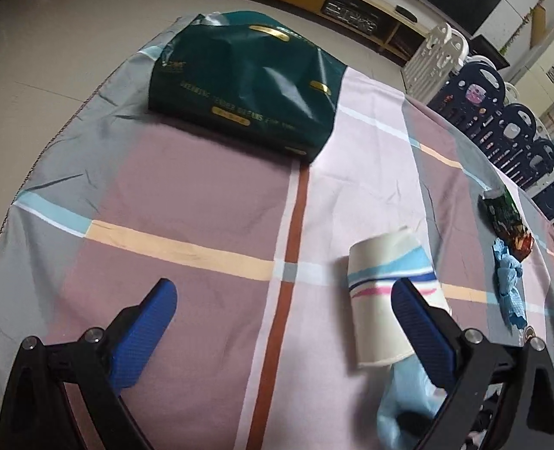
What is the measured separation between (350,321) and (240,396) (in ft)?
0.307

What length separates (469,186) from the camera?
32.6 cm

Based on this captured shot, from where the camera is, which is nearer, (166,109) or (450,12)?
(166,109)

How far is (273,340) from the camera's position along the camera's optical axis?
0.158 meters

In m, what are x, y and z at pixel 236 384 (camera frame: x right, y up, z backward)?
(-0.025, -0.097, -0.138)

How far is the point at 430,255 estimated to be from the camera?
9.20 inches

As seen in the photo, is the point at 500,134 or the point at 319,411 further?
the point at 500,134

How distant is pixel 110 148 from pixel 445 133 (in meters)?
0.477

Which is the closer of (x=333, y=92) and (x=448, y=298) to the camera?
(x=333, y=92)

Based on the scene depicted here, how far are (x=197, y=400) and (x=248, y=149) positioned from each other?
0.190 metres

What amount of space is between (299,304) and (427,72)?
173.9 cm

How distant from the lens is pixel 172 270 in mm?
156

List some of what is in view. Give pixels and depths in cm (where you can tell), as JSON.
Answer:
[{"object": "cup", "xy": [384, 300]}, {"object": "dark green bag", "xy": [242, 81], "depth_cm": 17.2}, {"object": "dark green snack wrapper", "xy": [506, 221], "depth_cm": 28.5}]

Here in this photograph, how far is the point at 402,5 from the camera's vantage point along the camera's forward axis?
149.7 centimetres

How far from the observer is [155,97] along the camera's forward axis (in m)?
0.183

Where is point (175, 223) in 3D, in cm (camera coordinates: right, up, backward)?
(-6.9, 0.1, -16.9)

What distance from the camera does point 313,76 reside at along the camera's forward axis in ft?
0.575

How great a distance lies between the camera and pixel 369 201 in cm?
23.5
